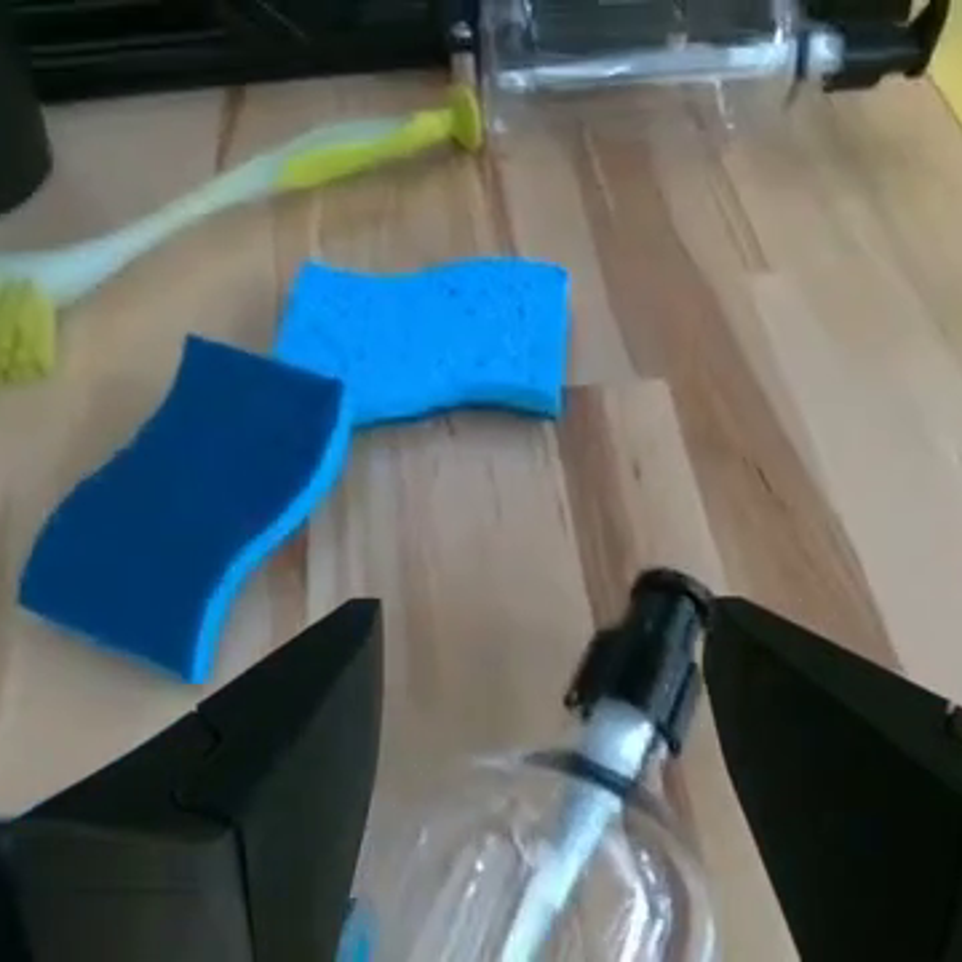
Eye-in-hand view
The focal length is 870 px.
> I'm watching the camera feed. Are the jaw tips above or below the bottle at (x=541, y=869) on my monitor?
In the image, the jaw tips are above the bottle at (x=541, y=869).
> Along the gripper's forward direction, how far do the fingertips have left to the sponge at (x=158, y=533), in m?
I'd say 0.150 metres.
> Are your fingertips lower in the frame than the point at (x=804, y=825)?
No.
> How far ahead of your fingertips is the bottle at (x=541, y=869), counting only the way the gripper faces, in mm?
That'd be 54 millimetres.
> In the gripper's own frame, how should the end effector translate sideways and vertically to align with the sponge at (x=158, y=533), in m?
Shift 0.110 metres left and 0.054 metres down.
